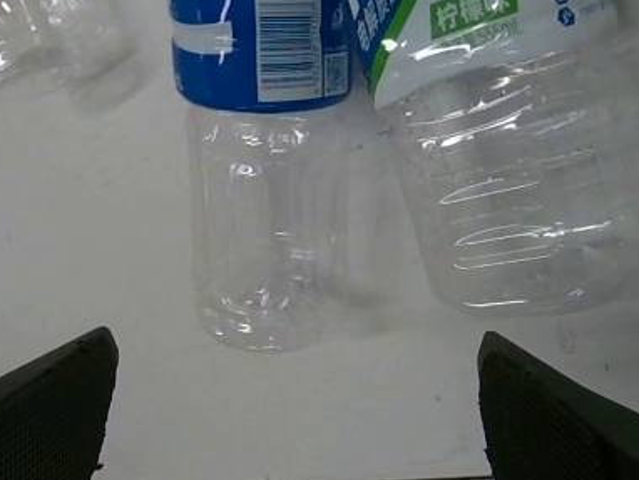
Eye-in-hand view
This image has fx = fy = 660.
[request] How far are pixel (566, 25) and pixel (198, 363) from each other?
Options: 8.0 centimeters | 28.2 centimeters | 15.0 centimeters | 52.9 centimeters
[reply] 28.2 centimeters
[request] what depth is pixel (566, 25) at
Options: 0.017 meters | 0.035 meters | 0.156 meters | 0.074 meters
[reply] 0.156 meters
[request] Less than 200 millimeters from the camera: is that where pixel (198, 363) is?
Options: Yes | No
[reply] No
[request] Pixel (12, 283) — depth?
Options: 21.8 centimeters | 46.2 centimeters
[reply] 46.2 centimeters
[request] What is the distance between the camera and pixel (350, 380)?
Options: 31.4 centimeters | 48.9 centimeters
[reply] 31.4 centimeters
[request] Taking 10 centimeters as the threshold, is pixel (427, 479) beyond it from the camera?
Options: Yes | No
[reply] Yes
